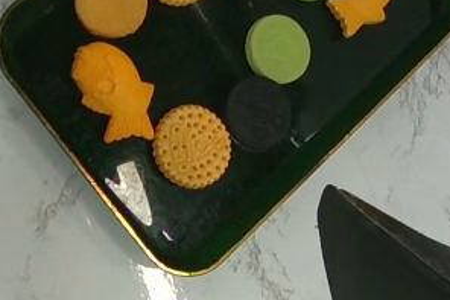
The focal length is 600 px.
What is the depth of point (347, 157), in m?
0.40
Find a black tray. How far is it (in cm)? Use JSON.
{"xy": [186, 49], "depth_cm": 36.3}
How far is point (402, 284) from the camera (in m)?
0.10
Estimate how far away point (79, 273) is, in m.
0.33
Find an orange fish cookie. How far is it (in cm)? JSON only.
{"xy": [111, 87], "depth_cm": 32.9}
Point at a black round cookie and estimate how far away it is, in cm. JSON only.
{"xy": [257, 107], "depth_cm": 36.1}
